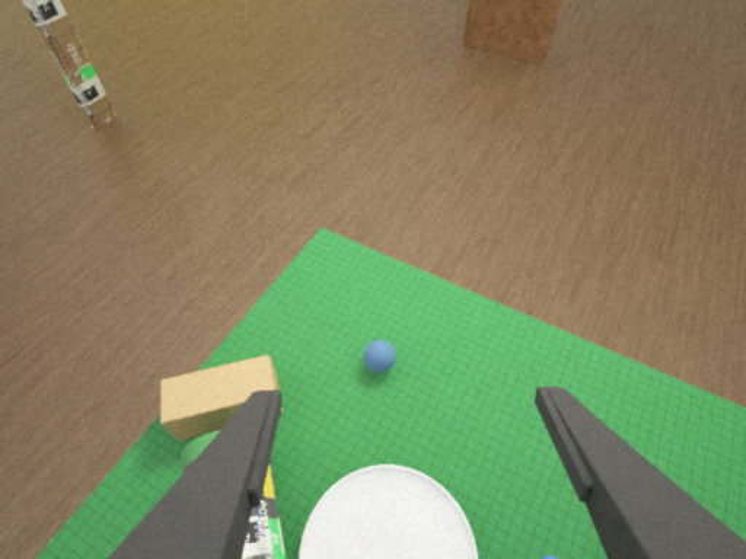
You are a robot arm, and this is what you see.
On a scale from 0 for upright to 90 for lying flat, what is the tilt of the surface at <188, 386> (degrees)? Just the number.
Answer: 90
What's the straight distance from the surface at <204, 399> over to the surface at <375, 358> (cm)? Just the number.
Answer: 15
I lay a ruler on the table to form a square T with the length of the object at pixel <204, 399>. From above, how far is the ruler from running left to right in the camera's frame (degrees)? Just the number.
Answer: 75
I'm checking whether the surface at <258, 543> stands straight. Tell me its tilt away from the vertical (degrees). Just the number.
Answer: 51
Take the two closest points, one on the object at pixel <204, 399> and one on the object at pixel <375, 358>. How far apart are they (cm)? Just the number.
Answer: 8
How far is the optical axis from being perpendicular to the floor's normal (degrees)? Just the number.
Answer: 53
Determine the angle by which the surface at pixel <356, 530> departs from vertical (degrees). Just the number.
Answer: 90
